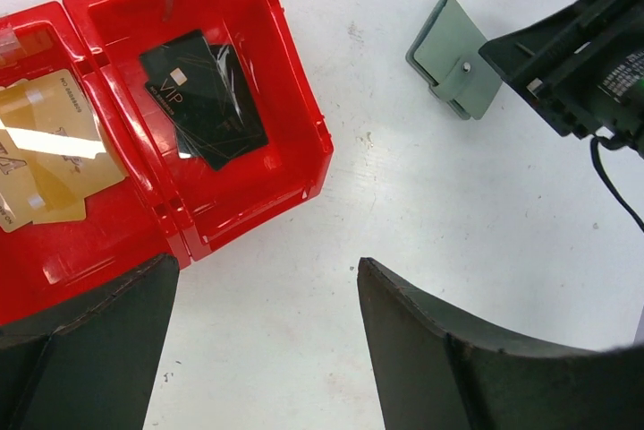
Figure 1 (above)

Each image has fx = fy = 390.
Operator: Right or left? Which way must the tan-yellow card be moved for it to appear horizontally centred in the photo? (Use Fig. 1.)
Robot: right
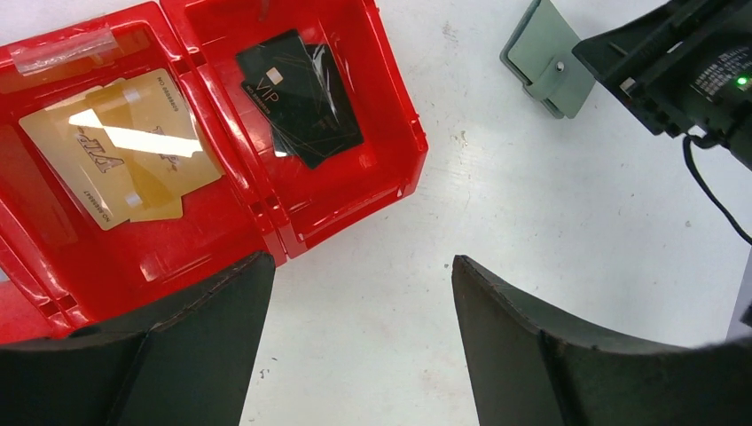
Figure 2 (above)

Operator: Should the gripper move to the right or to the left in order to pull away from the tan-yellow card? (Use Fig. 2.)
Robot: right
